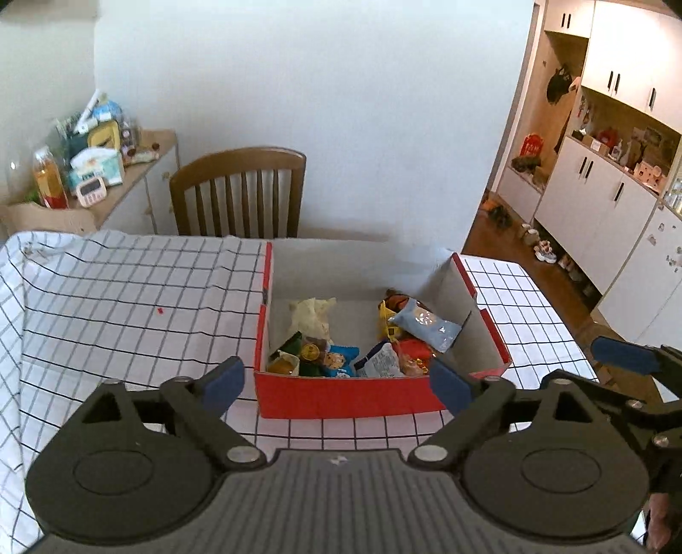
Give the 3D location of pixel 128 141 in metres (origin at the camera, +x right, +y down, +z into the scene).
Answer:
(-0.715, -0.488, 0.838)

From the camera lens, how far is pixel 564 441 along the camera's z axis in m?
0.05

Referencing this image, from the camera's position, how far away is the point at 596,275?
1712mm

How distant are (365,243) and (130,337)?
37.5 centimetres

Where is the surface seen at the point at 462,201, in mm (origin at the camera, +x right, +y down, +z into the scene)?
(562, -373, 1327)

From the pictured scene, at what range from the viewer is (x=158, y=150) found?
88.7 cm

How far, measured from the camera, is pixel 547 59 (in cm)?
188.3

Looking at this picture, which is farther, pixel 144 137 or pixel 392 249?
pixel 144 137

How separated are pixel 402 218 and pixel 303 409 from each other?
1.16 metres

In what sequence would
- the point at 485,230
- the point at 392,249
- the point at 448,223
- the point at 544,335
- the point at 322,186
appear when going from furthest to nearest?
the point at 485,230, the point at 448,223, the point at 322,186, the point at 544,335, the point at 392,249

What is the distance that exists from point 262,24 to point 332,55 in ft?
0.87

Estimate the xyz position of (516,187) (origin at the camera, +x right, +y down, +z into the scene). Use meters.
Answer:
(1.668, -0.898, 2.544)

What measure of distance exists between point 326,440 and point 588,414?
32.2cm

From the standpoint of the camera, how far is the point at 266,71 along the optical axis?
89.0 centimetres

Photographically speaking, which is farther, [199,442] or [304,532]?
[199,442]

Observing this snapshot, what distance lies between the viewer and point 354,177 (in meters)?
1.21

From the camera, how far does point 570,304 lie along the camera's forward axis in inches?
73.33

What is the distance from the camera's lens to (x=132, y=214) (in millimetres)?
721

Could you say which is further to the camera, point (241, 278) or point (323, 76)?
point (323, 76)

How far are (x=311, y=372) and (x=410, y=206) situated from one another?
1108 mm

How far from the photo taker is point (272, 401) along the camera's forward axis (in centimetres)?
31.3

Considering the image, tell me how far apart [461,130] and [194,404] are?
1.31m

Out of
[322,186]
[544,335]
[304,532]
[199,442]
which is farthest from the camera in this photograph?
[322,186]
